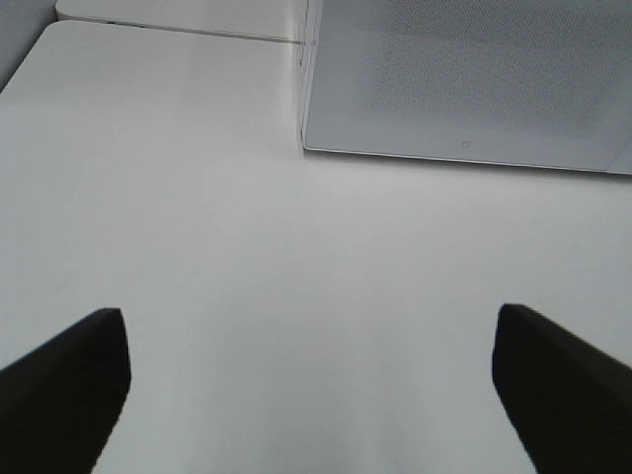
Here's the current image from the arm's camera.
How much should the claw move across and up or down to aim at the microwave seen at (464,79) in centimetres? -> right: 14.5 cm; up: 2.9 cm
Along the approach axis only, how far from the fingertips to the microwave seen at (464,79) in centimetres? -> approx. 36.7 cm
